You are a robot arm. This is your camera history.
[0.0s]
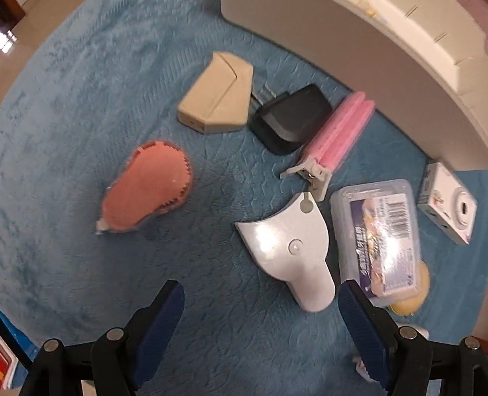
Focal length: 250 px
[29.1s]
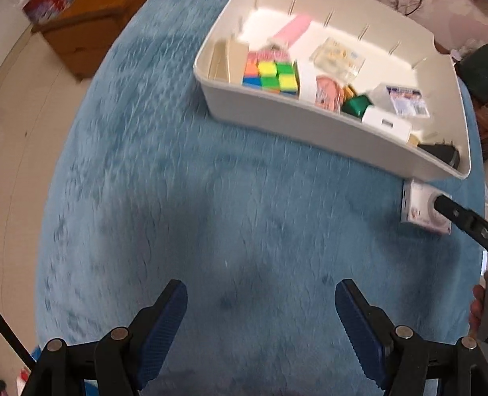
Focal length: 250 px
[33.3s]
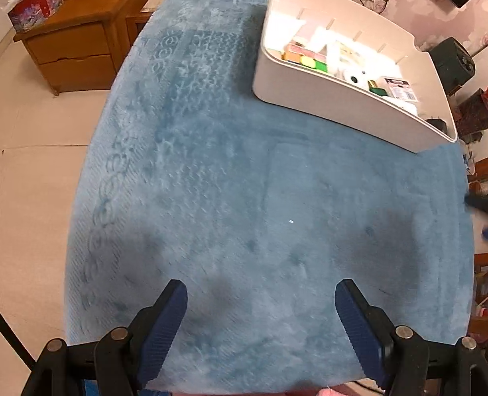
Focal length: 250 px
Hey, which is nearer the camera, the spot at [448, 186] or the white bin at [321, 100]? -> white bin at [321, 100]
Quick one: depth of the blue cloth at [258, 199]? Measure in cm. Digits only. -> 26.2
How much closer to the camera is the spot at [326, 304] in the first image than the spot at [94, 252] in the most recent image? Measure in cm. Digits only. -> 5.8
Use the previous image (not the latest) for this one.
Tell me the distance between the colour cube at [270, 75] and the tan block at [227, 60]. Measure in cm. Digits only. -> 4.7
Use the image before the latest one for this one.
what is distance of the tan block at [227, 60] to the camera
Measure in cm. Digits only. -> 19.5
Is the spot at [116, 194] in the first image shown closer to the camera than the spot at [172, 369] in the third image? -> Yep
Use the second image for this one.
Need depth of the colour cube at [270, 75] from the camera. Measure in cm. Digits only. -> 21.9
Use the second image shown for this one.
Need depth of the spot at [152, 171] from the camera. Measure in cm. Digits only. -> 24.9
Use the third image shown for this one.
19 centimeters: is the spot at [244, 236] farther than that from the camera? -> Yep
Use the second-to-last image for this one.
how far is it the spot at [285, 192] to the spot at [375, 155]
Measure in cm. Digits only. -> 10.9
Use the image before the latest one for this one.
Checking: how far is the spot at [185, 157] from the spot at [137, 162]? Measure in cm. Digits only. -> 5.5
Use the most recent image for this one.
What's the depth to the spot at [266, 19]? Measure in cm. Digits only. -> 23.3
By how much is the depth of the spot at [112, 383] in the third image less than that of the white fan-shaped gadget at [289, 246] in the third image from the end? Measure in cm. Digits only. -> 10.7
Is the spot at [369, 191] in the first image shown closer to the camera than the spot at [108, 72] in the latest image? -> Yep
